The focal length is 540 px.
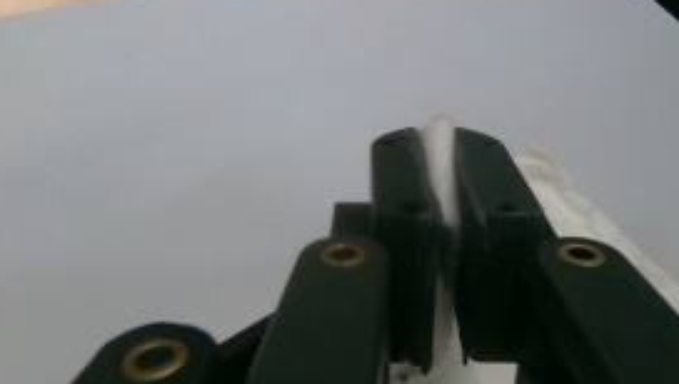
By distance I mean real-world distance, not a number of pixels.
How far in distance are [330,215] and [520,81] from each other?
0.173m

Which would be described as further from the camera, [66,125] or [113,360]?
[66,125]

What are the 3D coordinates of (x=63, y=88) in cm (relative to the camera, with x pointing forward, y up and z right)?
(24.9, 4.4, -11.8)

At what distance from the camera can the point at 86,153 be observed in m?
0.233

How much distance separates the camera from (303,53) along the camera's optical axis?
303mm

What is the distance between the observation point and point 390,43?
1.075ft

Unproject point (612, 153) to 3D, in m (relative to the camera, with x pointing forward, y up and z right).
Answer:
(0.317, 0.024, 0.167)

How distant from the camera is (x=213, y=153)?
0.814 feet

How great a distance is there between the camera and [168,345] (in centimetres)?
6.7

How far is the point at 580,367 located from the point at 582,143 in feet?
0.929

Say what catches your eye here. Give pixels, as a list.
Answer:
- cloth (440, 173)

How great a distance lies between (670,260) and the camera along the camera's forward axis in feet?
0.903

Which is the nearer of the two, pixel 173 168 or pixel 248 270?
pixel 248 270

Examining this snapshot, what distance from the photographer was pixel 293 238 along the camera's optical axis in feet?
0.758

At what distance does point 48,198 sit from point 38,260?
0.027 meters

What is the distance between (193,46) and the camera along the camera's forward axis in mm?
285

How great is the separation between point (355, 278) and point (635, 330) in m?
0.036

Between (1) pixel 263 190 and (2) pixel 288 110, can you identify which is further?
(2) pixel 288 110
